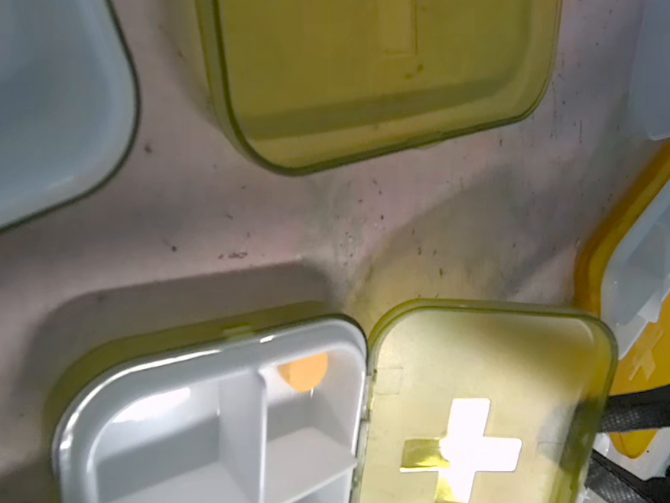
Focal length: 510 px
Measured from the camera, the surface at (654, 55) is 7.6in away.
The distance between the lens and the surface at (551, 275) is 7.7in.
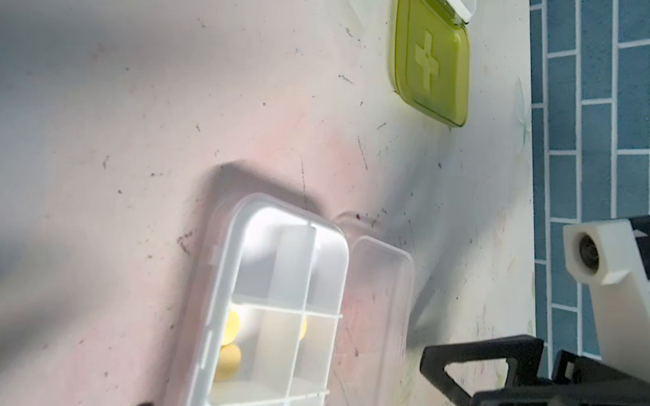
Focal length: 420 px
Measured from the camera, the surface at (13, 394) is 4.3in away.
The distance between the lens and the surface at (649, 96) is 19.2in.
